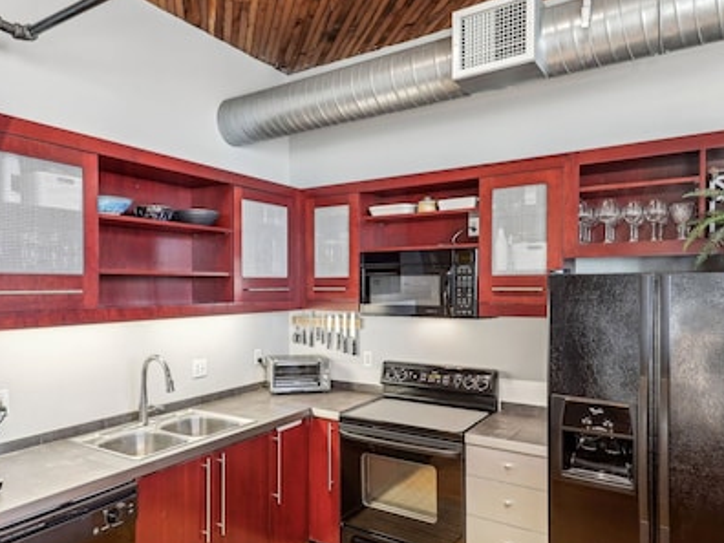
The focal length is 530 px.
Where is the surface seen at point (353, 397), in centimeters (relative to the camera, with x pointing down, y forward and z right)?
(84, 351, -7)

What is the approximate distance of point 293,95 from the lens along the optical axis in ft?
10.4

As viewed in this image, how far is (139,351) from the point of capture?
281 centimetres

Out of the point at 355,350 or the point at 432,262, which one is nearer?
the point at 432,262

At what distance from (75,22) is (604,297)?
2.80 metres

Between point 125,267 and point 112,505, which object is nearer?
point 112,505

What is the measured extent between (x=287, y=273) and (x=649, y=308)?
2.04m

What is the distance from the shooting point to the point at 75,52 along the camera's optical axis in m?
2.53

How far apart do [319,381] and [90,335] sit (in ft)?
5.12

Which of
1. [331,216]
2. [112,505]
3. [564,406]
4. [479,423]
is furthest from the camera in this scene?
[331,216]

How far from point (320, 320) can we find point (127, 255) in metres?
1.50

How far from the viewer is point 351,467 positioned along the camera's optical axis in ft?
9.84

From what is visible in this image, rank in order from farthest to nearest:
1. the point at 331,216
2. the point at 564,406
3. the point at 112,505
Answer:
the point at 331,216 → the point at 564,406 → the point at 112,505

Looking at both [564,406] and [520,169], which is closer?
[564,406]

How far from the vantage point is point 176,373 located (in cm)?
303

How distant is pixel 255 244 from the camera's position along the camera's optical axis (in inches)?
127

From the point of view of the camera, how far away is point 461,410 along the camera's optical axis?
3.19 metres

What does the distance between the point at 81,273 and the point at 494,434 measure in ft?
6.99

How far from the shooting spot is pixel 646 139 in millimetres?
2940

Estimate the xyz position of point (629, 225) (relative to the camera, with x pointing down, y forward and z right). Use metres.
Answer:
(-0.23, 2.85, 1.33)

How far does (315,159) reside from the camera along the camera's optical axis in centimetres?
394

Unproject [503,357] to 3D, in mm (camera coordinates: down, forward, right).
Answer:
(517, 3267, 829)

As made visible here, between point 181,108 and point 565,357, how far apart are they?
8.26 feet
